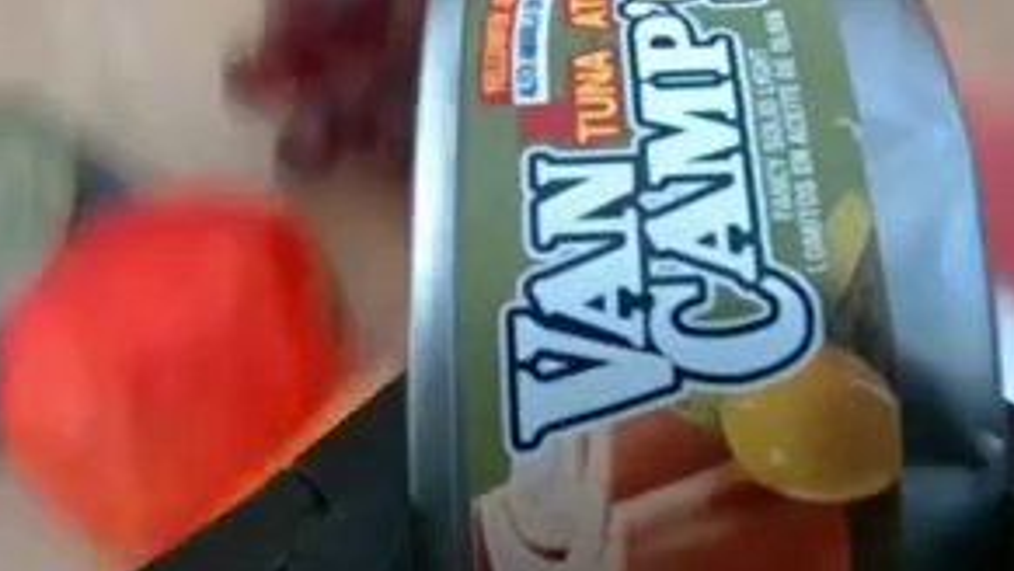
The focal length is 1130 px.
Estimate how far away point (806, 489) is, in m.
0.068
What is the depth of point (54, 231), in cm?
25.6
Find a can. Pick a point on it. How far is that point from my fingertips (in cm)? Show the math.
Where the fingertips would meet: pixel (662, 372), depth ≈ 10.9 cm
Can: pixel (709, 416), depth ≈ 6.8 cm
Ahead = object depth - fingertip depth = 6.8 - 10.9 = -4.1 cm
Right of the fingertips ≈ -0.1 cm
Down from the fingertips ≈ -0.4 cm
Straight-line distance = sqrt(ahead^2 + right^2 + down^2) = sqrt((-4.1)^2 + (-0.1)^2 + (-0.4)^2) = 4.1 cm
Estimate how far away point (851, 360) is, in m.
0.070
